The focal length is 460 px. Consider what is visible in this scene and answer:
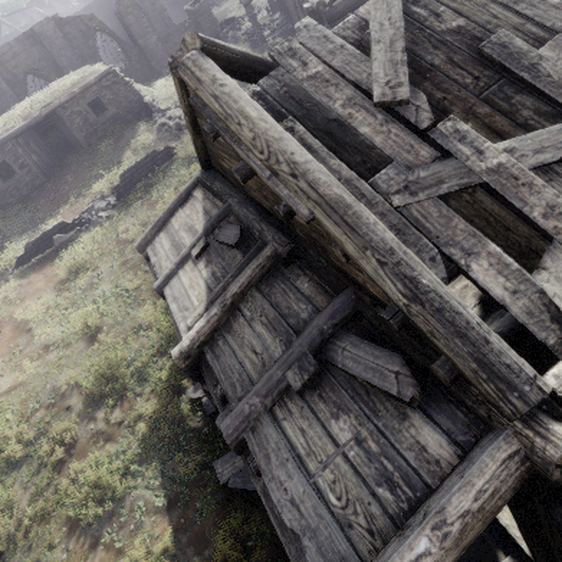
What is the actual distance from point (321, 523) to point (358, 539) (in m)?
0.37

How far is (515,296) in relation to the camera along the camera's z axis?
174 inches

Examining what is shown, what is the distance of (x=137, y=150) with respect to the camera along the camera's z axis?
20149 millimetres

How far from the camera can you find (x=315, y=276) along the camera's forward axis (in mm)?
6592

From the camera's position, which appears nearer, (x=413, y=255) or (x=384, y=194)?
(x=413, y=255)

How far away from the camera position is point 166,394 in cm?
1091

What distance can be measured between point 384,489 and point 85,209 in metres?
17.1

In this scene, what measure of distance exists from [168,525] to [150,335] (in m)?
5.03

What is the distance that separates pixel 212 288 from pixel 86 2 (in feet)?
186

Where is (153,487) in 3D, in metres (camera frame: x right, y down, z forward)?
(-2.56, 3.95, 9.42)

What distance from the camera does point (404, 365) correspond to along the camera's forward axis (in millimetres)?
4856

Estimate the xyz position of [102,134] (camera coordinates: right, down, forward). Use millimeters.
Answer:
(-9165, -7512, 21840)

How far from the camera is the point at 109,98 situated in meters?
21.4

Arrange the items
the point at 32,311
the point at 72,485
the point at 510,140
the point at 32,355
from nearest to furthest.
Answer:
the point at 510,140 < the point at 72,485 < the point at 32,355 < the point at 32,311

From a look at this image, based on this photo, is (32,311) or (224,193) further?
(32,311)

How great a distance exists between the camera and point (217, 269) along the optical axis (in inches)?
321

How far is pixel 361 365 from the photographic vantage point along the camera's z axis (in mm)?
5229

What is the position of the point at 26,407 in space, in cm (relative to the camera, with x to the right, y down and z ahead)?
(-690, 336, 1228)

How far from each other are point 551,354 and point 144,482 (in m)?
8.02

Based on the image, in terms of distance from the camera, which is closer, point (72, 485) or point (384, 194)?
point (384, 194)

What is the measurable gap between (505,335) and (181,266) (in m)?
6.12

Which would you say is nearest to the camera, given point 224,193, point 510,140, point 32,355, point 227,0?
point 510,140

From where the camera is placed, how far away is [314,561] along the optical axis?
461 centimetres
